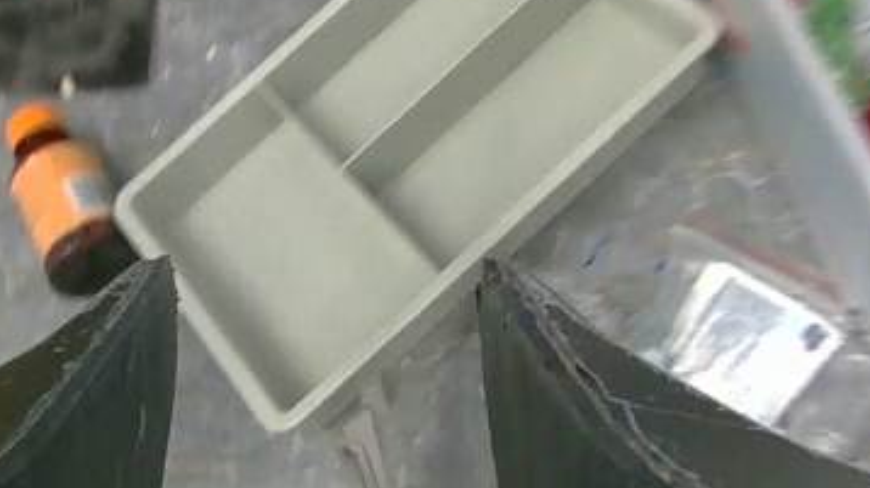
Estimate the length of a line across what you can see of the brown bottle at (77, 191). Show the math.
True size: about 4.2 cm
Endpoints: (23, 215), (108, 178)
Apparent size = sqrt((108 - 23)^2 + (215 - 178)^2) = 93 px
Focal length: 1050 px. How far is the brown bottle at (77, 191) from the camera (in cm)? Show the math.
Depth = focal length * true size / apparent size = 1050 * 4.2 / 93 = 47.4 cm
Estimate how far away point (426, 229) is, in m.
0.449
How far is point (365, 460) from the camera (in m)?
0.415
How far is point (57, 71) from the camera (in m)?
0.562
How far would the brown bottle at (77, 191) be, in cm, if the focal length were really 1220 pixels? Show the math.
Depth = focal length * true size / apparent size = 1220 * 4.2 / 93 = 55.1 cm
